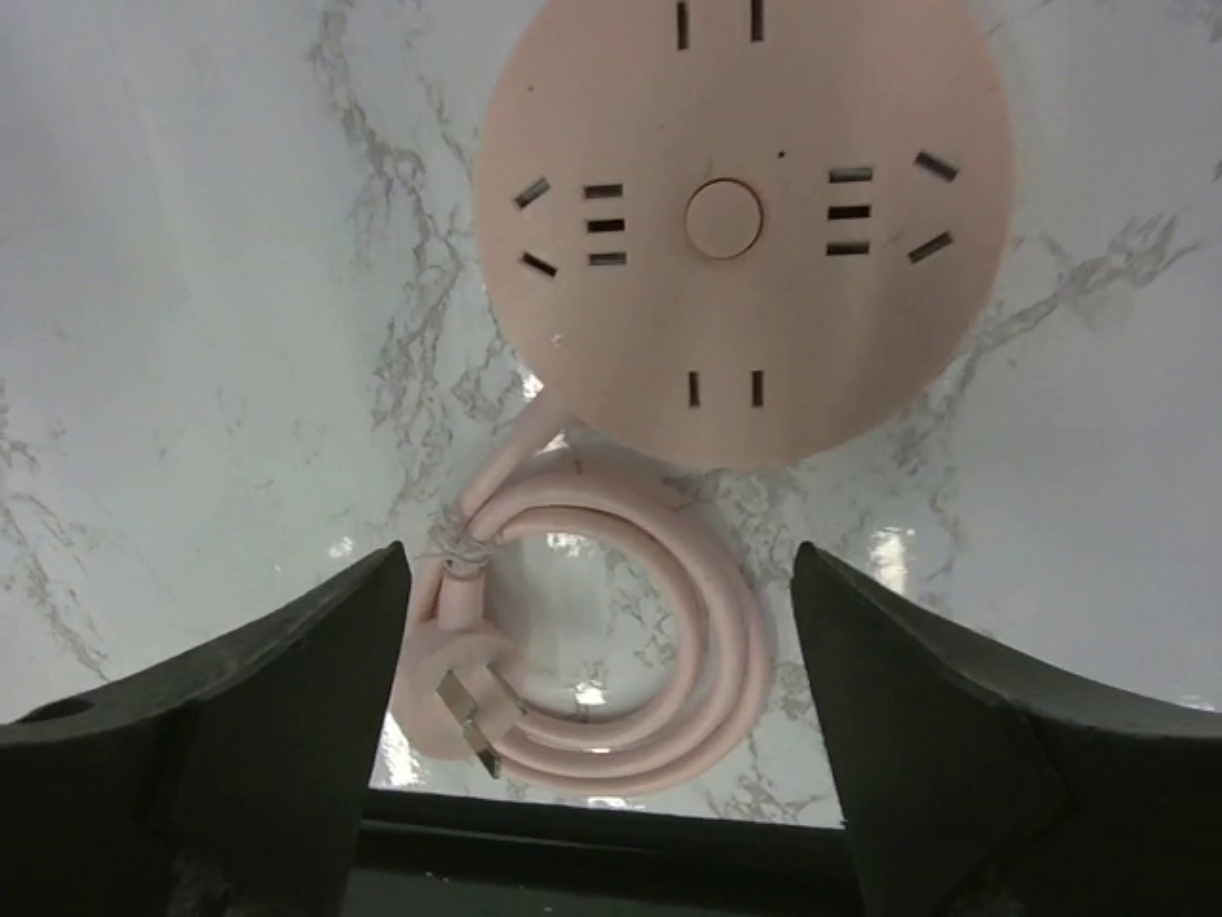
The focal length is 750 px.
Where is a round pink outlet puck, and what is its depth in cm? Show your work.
Position in the image: (745, 213)
Edge pixels: (724, 178), (724, 258)
Size in the image = 258 - 178 = 80 px
Real size ~ 1.4 cm
Distance = focal length * real size / size in the image = 750 * 1.4 / 80 = 13.1 cm
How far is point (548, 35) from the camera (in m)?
0.14
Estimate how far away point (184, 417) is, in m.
0.22
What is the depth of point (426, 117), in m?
0.17
